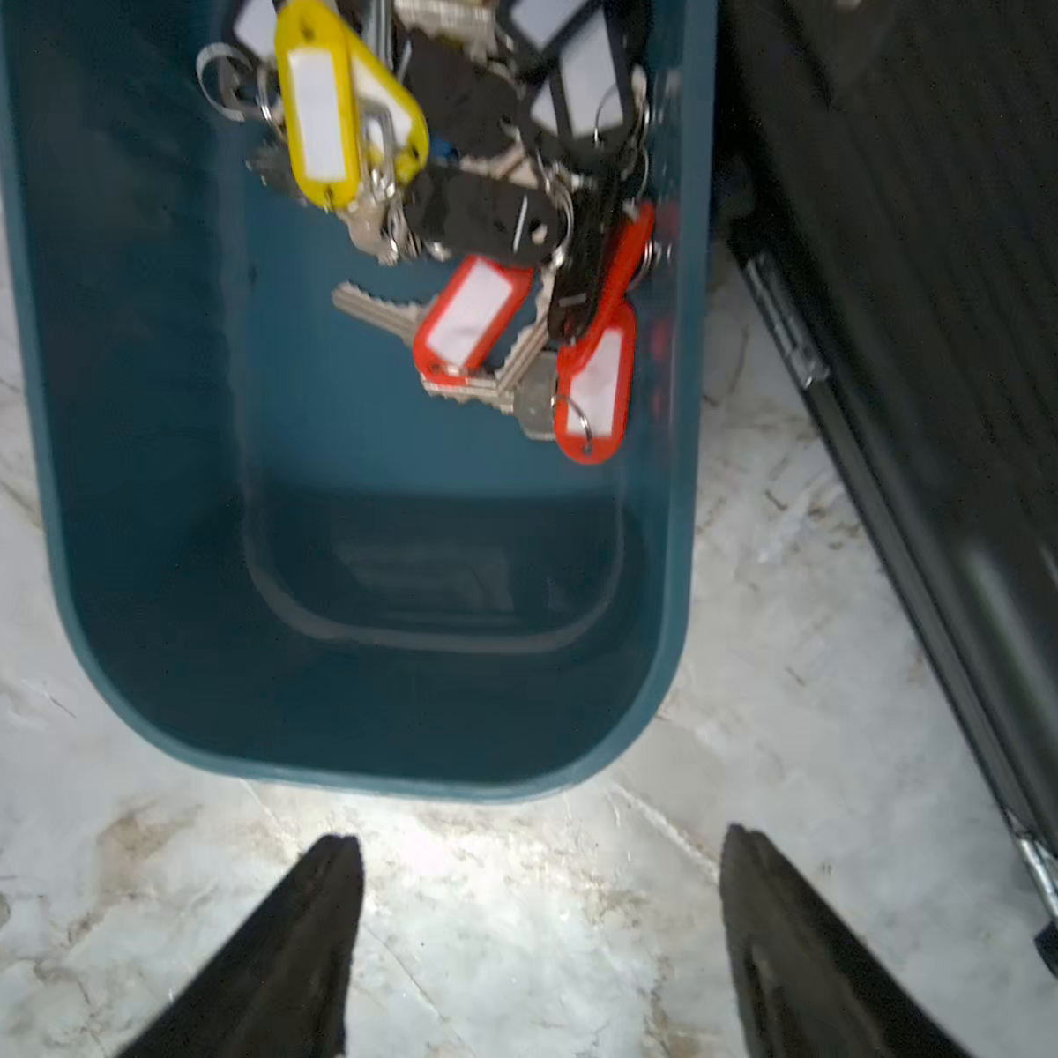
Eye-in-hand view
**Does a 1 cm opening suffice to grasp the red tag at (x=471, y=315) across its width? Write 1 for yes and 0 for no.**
0

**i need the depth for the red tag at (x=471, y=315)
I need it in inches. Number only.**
7.5

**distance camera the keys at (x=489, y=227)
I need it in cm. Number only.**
18.3

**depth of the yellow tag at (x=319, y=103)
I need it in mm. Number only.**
175

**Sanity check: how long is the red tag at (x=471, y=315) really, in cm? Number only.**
4.2

